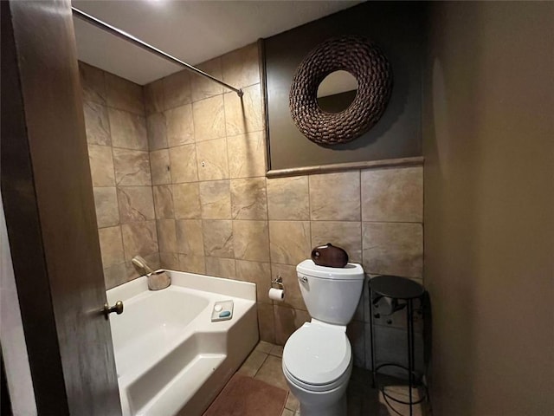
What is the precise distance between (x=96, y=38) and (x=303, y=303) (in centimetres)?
231

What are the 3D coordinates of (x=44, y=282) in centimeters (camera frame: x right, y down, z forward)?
(-40, 13, 37)

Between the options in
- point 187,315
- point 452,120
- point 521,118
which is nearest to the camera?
point 521,118

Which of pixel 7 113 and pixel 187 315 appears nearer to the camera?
pixel 7 113

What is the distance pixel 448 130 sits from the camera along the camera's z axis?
31.8 inches

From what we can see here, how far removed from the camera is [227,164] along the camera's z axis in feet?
5.73

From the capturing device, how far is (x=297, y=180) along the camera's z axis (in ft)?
5.00

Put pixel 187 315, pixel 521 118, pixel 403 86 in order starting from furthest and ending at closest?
1. pixel 187 315
2. pixel 403 86
3. pixel 521 118

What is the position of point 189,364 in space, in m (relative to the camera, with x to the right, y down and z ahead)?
(-0.56, 0.99, 1.37)

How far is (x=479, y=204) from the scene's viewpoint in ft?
1.88

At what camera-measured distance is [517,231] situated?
42 centimetres

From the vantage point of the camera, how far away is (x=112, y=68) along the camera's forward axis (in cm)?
176

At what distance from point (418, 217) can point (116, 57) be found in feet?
7.87

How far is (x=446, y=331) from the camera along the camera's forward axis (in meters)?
0.88

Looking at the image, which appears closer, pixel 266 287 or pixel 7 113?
pixel 7 113

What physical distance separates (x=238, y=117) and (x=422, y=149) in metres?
1.27

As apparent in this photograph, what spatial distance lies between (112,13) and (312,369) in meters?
2.20

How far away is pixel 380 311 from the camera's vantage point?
1.39m

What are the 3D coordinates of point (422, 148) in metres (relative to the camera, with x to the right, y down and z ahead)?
(0.83, -0.34, 1.22)

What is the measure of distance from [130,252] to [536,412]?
2.36 meters

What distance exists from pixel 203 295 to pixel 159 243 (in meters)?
0.73

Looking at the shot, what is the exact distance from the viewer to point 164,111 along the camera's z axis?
1967mm

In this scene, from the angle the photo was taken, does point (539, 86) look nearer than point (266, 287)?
Yes
